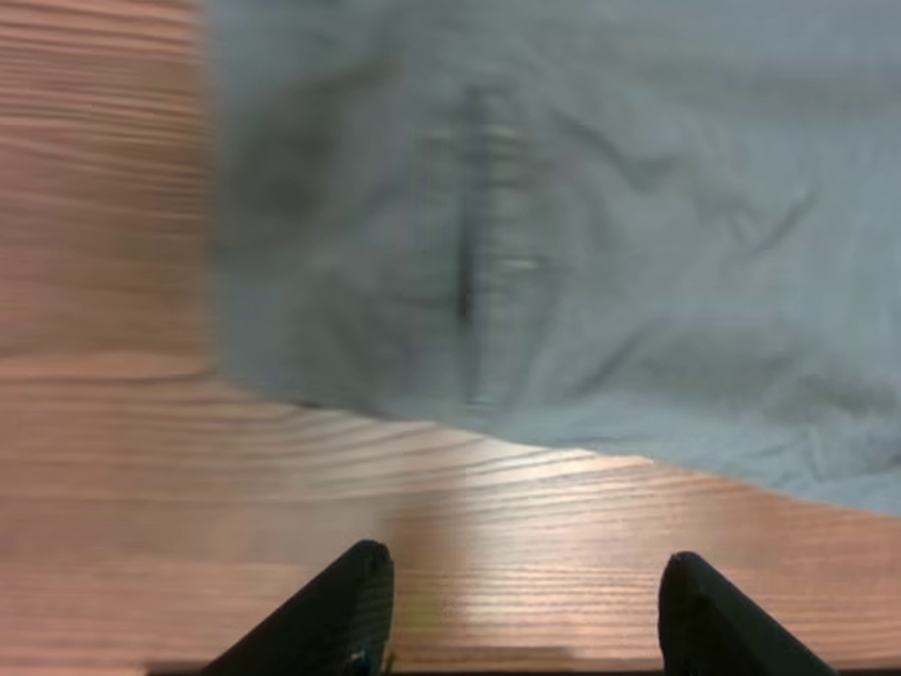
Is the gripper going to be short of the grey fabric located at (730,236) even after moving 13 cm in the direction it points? yes
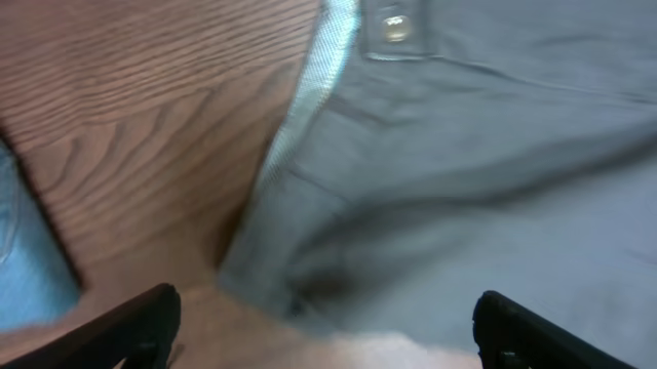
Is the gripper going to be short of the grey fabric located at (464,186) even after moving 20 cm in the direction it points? no
